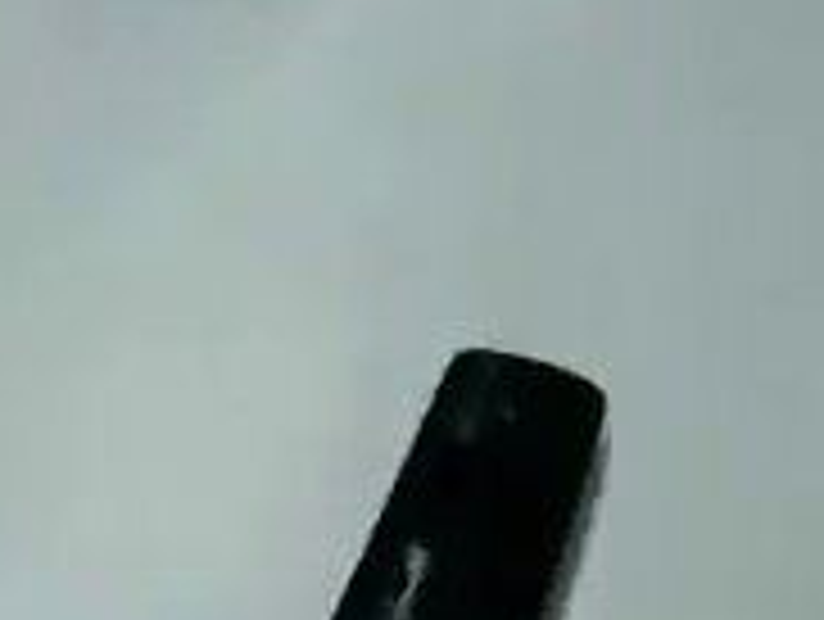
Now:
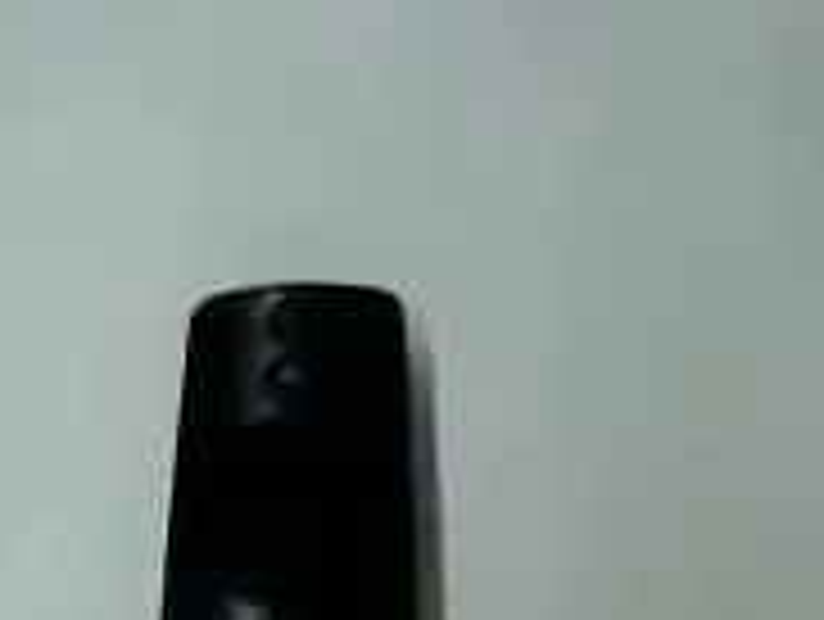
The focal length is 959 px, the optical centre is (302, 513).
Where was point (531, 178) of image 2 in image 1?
out of view
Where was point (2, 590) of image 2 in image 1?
out of view
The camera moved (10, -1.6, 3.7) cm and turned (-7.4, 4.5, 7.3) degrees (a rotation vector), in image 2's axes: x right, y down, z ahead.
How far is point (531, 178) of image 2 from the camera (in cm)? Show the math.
In image 1: out of view, so can't triangulate
Depth by eye ≈ 19.2 cm
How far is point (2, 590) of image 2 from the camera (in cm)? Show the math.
In image 1: out of view, so can't triangulate
Depth by eye ≈ 15.4 cm
